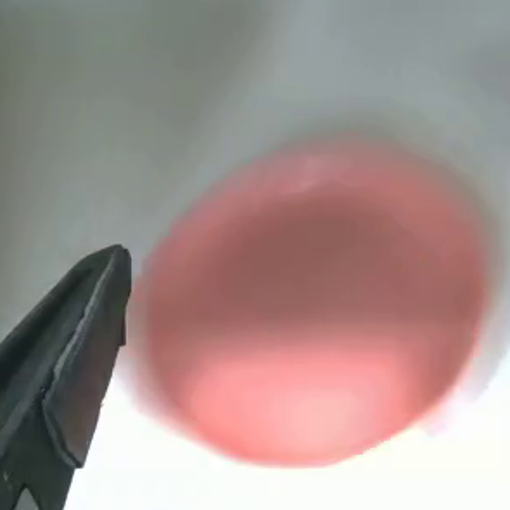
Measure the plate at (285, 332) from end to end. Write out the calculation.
Real span ≈ 19.3 cm
Edge pixels: (187, 432), (442, 176)
Span in pixels = √((442 − 187)² + (432 − 176)²) = 361 px
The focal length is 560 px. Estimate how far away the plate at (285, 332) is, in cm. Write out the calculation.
Distance = focal length × real span / span in pixels = 560 × 19.3 / 361 = 29.9 cm
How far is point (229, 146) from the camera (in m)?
0.392
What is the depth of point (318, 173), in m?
0.343
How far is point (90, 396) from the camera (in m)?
0.098
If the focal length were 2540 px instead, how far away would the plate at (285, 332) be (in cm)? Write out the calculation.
Distance = focal length × real span / span in pixels = 2540 × 19.3 / 361 = 135.8 cm
